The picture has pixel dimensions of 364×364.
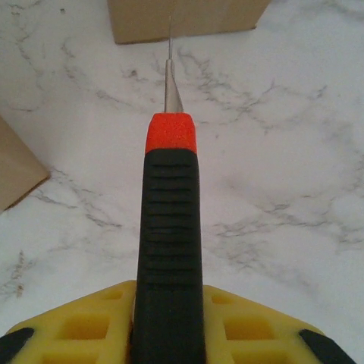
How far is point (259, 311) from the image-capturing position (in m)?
0.077

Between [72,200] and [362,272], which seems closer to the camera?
[72,200]

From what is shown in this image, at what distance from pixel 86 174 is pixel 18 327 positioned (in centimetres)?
18.6

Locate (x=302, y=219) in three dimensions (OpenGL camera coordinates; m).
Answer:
(0.108, -0.034, -0.273)

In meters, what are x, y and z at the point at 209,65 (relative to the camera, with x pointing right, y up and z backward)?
(0.025, 0.107, -0.276)

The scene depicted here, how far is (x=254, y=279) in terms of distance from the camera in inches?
10.13

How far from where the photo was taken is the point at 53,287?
0.226m

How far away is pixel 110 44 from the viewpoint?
0.857 ft

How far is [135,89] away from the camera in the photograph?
10.23 inches

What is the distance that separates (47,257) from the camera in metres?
0.228

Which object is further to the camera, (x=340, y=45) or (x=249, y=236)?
(x=340, y=45)

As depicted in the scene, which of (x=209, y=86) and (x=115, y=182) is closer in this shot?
(x=115, y=182)

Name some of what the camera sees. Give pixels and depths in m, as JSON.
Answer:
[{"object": "utility knife", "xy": [168, 220], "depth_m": 0.068}]

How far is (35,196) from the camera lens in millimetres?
233

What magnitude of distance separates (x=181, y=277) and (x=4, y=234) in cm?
21.4

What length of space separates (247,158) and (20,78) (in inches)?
8.12

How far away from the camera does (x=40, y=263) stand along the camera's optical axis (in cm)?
22.7

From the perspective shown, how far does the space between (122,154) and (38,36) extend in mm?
126
